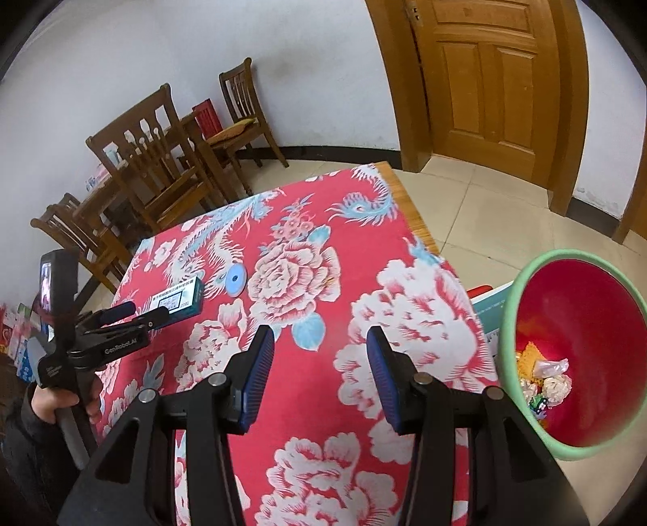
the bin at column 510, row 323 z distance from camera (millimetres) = 182
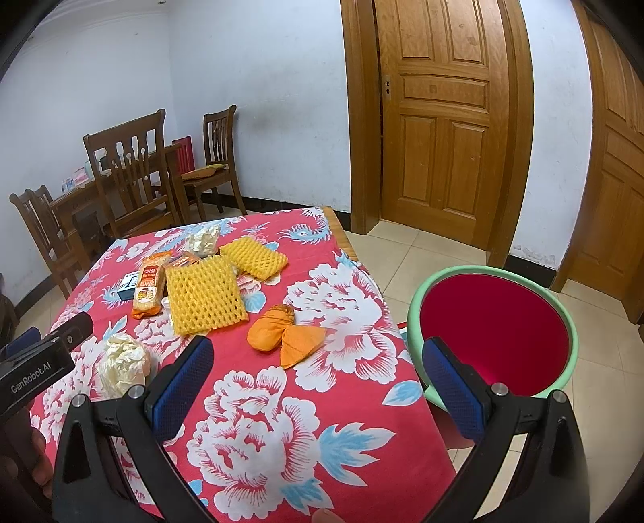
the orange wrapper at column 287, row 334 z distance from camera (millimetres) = 221
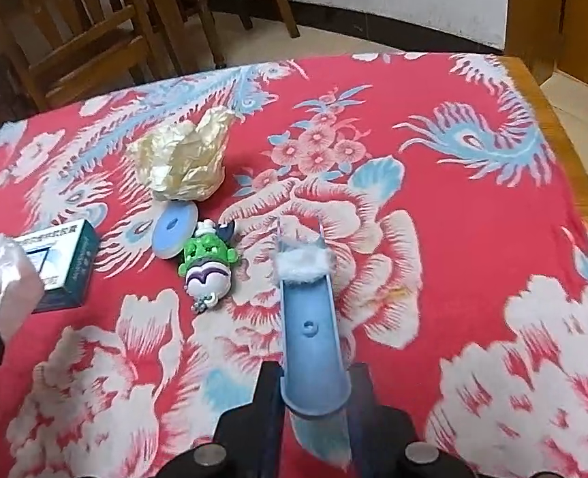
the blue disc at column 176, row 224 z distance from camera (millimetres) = 214
